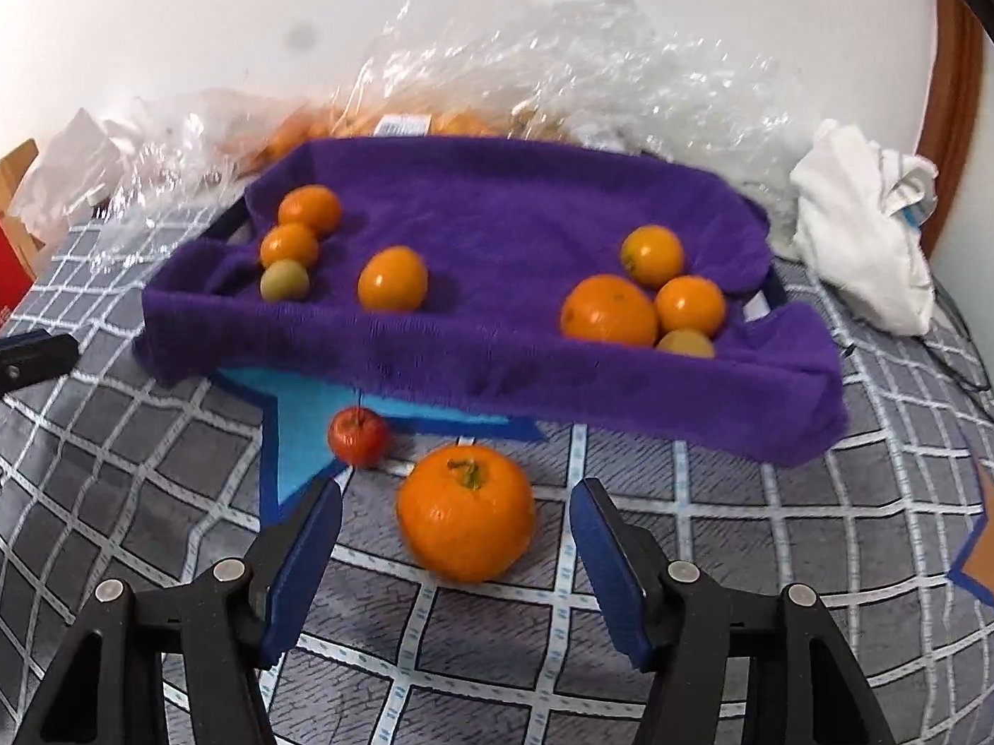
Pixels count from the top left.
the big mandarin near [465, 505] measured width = 4.0 cm
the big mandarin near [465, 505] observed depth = 11.6 cm
